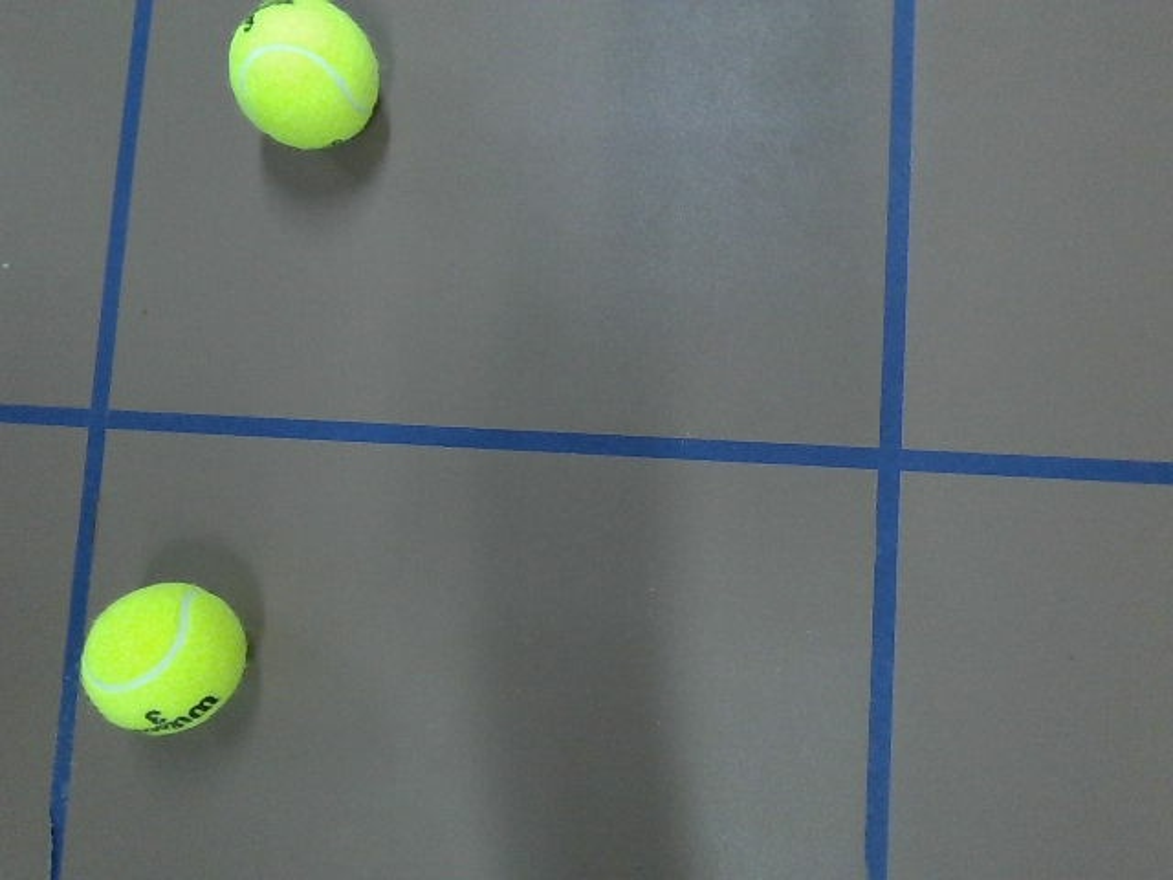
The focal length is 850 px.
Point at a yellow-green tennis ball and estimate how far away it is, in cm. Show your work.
Location: (165, 649)
Opposite edges: (111, 605), (216, 710)
Span in pixels = sqrt((216 - 111)**2 + (710 - 605)**2) = 148 px
Real span ~ 6.7 cm
Depth = focal length * real span / span in pixels = 850 * 6.7 / 148 = 38.5 cm
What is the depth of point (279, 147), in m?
0.446
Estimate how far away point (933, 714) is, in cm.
38.7
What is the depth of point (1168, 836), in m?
0.372
